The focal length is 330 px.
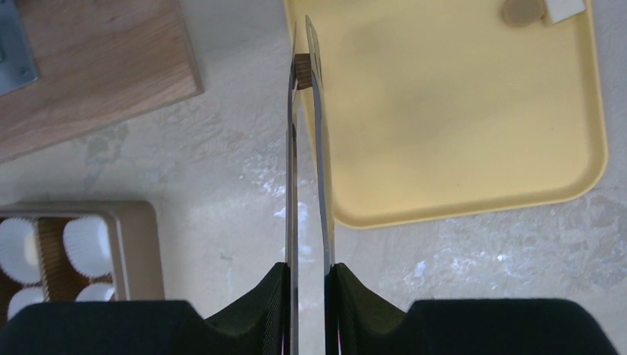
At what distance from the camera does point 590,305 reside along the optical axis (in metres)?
0.033

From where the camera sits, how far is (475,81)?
0.870 ft

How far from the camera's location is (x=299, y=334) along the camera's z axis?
32.4 cm

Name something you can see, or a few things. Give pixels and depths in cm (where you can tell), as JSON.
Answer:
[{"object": "small tan chocolate", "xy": [300, 71]}, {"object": "yellow tray", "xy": [460, 111], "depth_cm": 27.0}]

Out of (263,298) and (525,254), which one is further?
(525,254)

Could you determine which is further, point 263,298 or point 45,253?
point 45,253

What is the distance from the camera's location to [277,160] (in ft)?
1.023

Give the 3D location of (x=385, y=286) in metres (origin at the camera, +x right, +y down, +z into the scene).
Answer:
(0.066, 0.100, 0.302)

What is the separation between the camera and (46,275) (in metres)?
0.330

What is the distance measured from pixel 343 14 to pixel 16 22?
1.102ft

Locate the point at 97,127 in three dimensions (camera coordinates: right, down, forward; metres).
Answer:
(-0.224, -0.052, 0.343)

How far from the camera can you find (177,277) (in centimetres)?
35.1

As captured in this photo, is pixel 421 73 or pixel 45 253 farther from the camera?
pixel 45 253

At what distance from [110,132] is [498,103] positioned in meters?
0.373

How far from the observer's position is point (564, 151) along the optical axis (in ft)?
0.839

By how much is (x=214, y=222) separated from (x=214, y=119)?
0.103 metres

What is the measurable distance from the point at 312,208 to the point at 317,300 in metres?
0.091

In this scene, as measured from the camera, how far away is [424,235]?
289 mm
